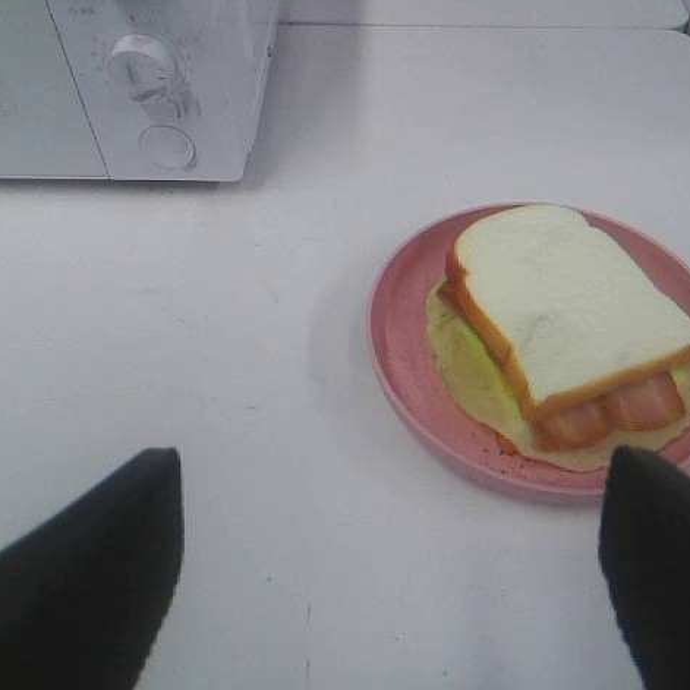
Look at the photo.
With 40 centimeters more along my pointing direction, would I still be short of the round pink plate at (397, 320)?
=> No
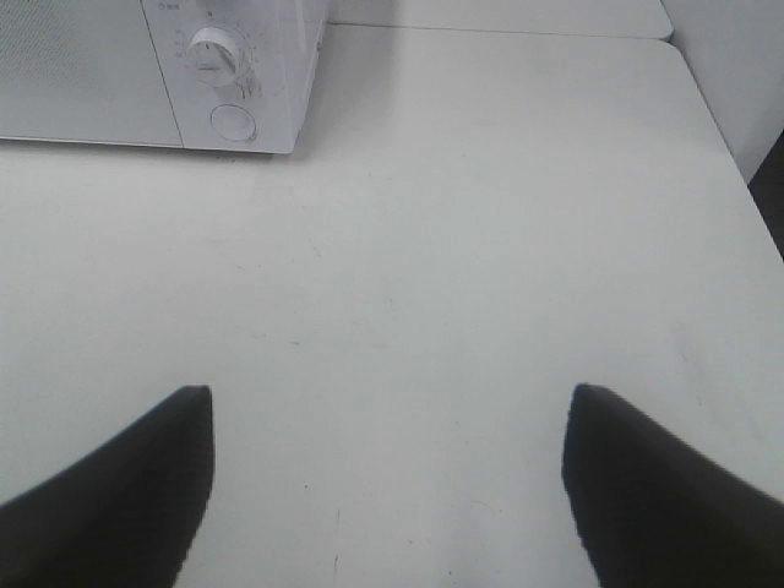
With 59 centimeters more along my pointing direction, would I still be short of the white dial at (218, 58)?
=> No
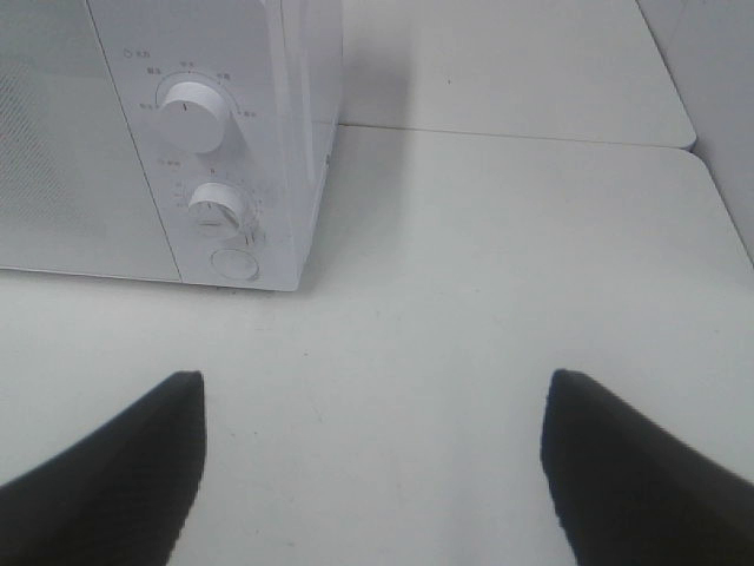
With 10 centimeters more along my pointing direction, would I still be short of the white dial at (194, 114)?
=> Yes
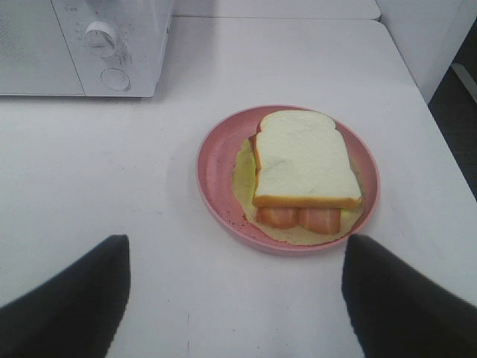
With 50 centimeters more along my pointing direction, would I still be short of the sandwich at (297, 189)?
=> No
